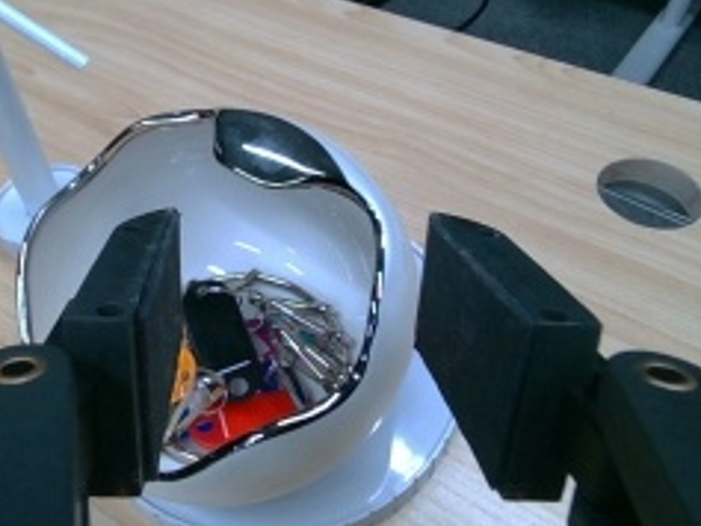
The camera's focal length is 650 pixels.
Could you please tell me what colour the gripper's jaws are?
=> The gripper's jaws are black.
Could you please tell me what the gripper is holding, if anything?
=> It isn't holding anything.
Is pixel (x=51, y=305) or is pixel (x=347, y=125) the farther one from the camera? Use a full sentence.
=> Depth comparison of pixel (x=51, y=305) and pixel (x=347, y=125): the farther is pixel (x=347, y=125).
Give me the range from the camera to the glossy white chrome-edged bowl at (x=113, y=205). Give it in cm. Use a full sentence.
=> In camera coordinates, the glossy white chrome-edged bowl at (x=113, y=205) has a depth of 23.6 centimetres.
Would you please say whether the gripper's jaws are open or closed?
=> The gripper's jaws are open.
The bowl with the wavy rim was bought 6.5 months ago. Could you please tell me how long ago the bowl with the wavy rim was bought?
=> 6.5 months ago
